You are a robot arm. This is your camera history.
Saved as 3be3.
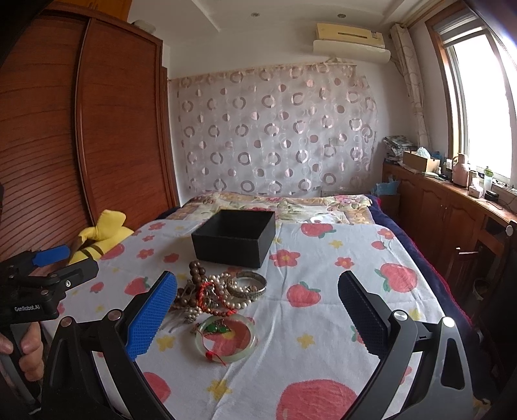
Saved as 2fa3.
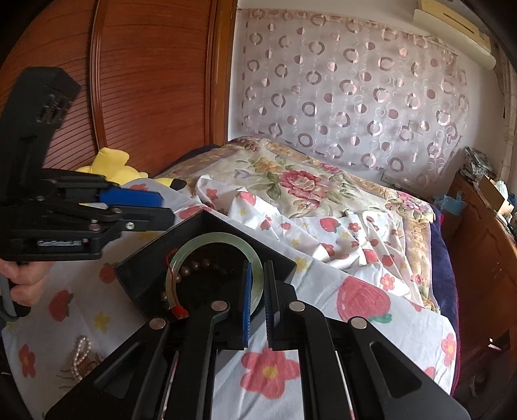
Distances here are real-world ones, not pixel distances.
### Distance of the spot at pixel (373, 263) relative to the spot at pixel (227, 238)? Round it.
Close to 2 feet.

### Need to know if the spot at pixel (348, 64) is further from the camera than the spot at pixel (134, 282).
Yep.

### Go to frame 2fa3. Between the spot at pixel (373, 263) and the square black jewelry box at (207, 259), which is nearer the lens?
Going with the square black jewelry box at (207, 259).

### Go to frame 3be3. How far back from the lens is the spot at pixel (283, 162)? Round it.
7 feet or so.

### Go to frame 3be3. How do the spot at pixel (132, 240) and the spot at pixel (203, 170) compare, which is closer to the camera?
The closer one is the spot at pixel (132, 240).

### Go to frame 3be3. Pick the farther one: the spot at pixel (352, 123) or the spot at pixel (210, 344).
The spot at pixel (352, 123), I'd say.

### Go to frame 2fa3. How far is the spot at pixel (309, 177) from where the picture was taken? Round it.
3 feet or so.

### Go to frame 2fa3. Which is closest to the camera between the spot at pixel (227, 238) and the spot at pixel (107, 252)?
Looks like the spot at pixel (227, 238).

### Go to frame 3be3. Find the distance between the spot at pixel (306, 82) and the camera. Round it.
Approximately 6 feet.

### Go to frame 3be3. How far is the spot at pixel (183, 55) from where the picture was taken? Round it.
6 feet, roughly.

